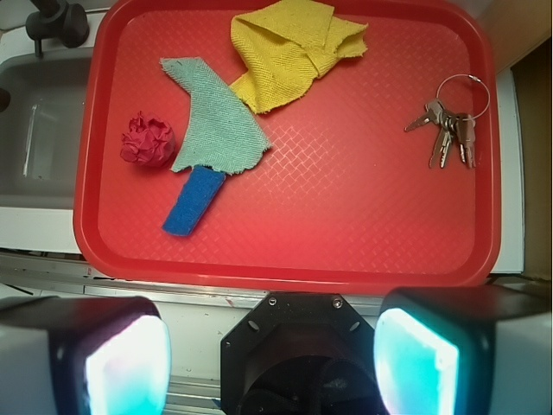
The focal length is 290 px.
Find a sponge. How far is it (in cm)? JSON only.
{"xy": [192, 201], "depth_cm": 26.3}
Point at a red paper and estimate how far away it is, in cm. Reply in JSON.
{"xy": [148, 141], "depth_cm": 25.3}
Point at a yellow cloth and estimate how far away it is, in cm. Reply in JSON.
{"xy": [289, 48], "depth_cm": 27.5}
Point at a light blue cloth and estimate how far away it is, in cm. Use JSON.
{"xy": [216, 120], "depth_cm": 28.1}
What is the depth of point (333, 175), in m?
0.28
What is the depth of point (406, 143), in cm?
28.2
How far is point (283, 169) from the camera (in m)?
0.28
